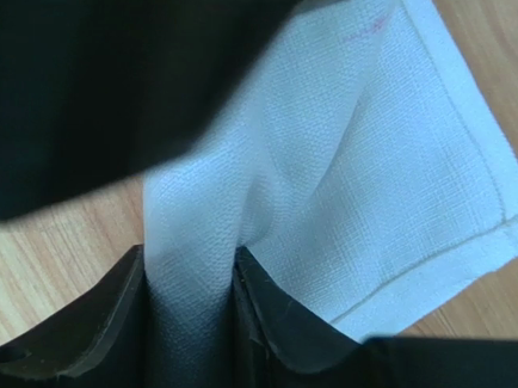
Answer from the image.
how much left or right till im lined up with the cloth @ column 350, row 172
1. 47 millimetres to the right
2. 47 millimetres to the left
1
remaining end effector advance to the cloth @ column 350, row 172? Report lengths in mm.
16 millimetres
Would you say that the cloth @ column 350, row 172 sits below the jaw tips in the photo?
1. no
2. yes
1
